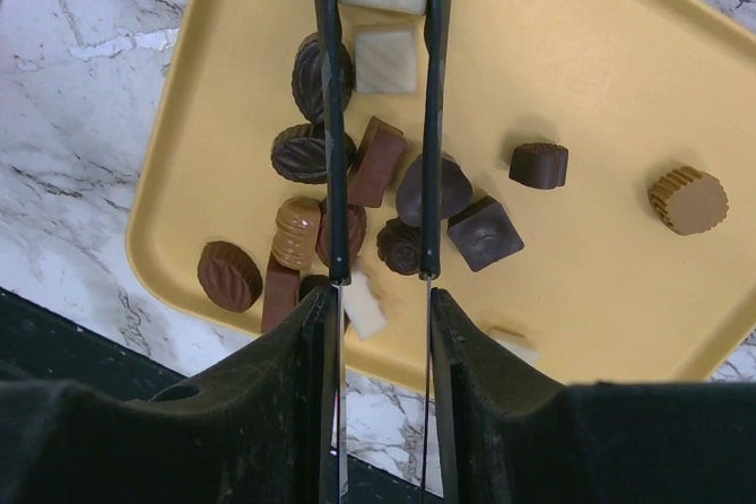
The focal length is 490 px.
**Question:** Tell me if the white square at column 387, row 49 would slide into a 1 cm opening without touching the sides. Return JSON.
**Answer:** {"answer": false}

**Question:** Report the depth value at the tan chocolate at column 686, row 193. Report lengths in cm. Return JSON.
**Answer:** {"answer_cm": 21}

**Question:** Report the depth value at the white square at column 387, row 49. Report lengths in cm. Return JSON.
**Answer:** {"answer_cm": 19}

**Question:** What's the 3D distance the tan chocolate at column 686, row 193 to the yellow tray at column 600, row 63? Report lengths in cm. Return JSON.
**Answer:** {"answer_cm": 7}

